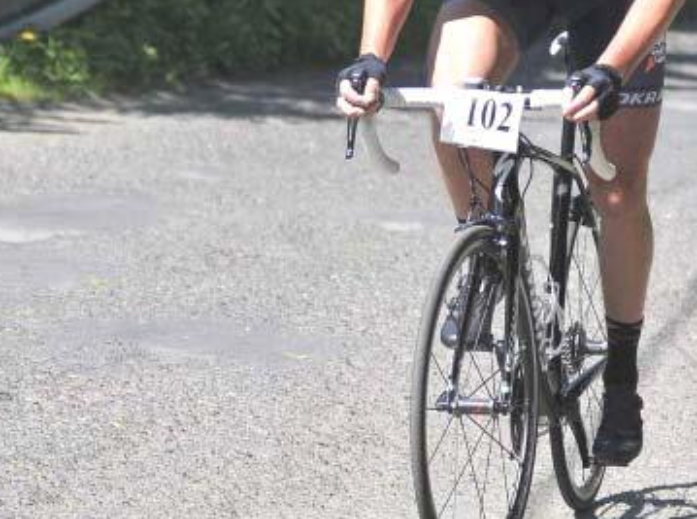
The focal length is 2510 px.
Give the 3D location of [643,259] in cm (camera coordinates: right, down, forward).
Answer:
(70, 0, 594)

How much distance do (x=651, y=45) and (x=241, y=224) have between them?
12.9 feet

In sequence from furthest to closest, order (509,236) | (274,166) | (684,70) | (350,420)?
(684,70)
(274,166)
(350,420)
(509,236)

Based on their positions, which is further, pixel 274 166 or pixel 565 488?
pixel 274 166

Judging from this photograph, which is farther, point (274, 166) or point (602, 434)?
point (274, 166)

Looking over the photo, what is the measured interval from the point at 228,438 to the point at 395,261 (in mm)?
2510

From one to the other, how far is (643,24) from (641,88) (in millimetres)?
448

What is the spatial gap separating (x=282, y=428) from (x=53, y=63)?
6254 mm

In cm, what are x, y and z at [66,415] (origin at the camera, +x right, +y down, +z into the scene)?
(-71, 39, 637)

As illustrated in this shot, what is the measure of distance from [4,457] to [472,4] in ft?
5.04

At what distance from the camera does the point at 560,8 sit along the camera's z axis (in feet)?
18.9

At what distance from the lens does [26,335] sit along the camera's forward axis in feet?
23.7

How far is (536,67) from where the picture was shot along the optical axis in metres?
14.0

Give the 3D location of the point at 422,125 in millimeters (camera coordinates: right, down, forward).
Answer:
(351, -638, 11955)

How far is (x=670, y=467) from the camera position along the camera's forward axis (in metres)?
6.24

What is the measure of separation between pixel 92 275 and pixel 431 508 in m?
3.33

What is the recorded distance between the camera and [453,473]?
526 cm

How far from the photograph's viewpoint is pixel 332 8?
1466cm

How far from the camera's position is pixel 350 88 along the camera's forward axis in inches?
202

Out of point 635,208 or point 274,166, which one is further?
point 274,166

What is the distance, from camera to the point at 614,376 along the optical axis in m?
5.99

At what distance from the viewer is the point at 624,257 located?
19.4ft

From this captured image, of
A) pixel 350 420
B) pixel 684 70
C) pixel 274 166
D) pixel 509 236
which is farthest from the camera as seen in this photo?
pixel 684 70
